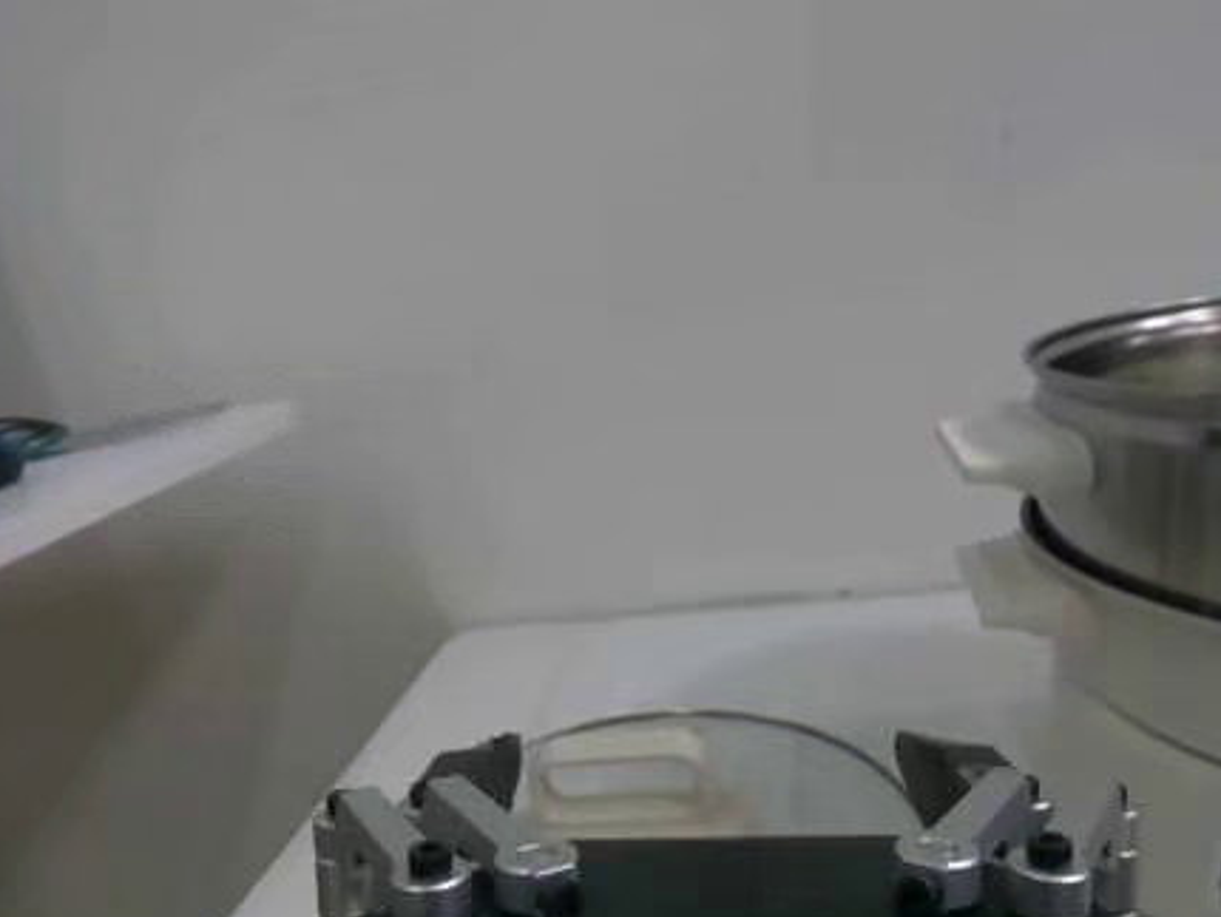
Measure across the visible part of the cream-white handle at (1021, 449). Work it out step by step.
True size ~ 5.1 cm
Edges: (949, 449), (1088, 449)
Size in pixels = 1088 - 949 = 139 px
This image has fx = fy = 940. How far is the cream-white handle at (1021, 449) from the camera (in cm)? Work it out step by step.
Distance = focal length * true size / size in pixels = 940 * 5.1 / 139 = 34.5 cm
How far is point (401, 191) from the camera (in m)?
0.678
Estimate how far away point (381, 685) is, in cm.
80.5
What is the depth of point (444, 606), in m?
0.777
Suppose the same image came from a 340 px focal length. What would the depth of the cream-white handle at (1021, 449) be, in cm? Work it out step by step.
Distance = focal length * true size / size in pixels = 340 * 5.1 / 139 = 12.5 cm
